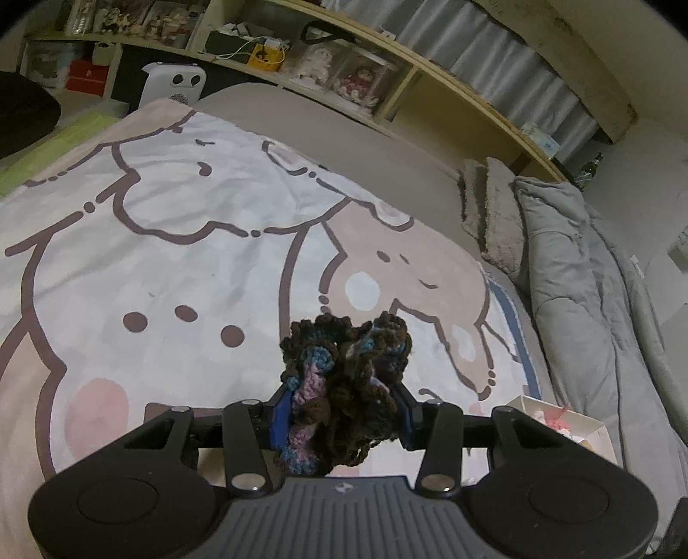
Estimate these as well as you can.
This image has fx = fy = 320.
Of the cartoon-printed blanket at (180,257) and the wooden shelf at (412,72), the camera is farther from the wooden shelf.
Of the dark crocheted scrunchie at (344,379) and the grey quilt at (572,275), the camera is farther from the grey quilt.
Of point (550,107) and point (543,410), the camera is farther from point (550,107).
